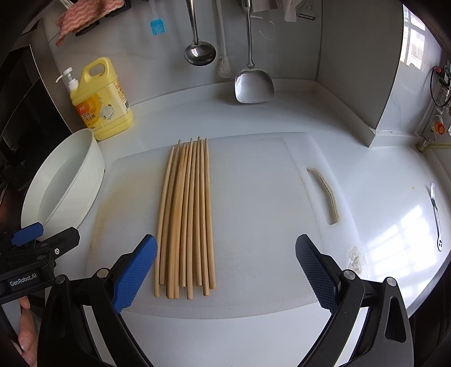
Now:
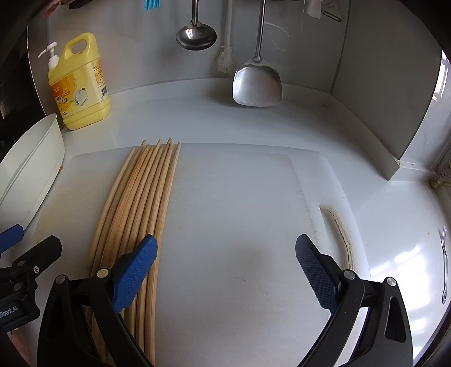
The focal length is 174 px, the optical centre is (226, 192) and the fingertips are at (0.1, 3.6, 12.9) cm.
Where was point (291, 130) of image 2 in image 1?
[284, 118]
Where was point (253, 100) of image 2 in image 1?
[252, 98]
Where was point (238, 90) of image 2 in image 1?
[239, 92]
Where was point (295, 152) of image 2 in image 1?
[288, 134]
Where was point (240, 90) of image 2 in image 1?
[241, 91]
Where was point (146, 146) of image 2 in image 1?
[183, 144]
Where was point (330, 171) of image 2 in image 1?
[315, 145]
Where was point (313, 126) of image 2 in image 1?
[302, 112]
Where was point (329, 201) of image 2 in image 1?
[314, 165]
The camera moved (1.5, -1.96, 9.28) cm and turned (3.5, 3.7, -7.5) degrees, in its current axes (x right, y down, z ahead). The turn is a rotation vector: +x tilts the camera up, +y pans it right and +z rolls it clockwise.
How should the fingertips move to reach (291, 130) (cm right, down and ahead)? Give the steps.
In image 1: (284, 118)
Lens distortion: too large to triangulate
Depth ≈ 26.0 cm
Right of the camera ≈ 10.7 cm
Down from the camera ≈ -10.3 cm
Offset = (right, down, depth) - fingertips = (10.7, -10.3, 26.0) - (0.1, 3.6, 12.9) = (10.6, -13.9, 13.1) cm
Between the fingers? no
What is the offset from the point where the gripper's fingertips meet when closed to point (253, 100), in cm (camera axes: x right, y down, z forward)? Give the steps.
In image 1: (252, 98)
Lens distortion: too large to triangulate
Depth ≈ 28.5 cm
Right of the camera ≈ 4.9 cm
Down from the camera ≈ -16.7 cm
Offset = (right, down, depth) - fingertips = (4.9, -16.7, 28.5) - (0.1, 3.6, 12.9) = (4.8, -20.3, 15.6) cm
Between the fingers? no
